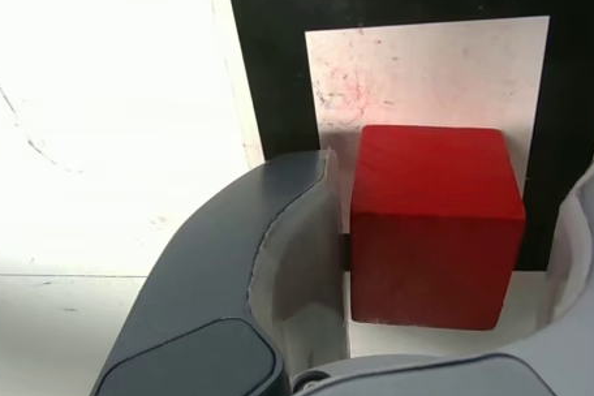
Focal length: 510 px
Lengthwise, the red cube at pixel (437, 215) comes in at around 5.4 cm.
Measured across, the red cube at pixel (437, 215) comes to 3.8 cm.
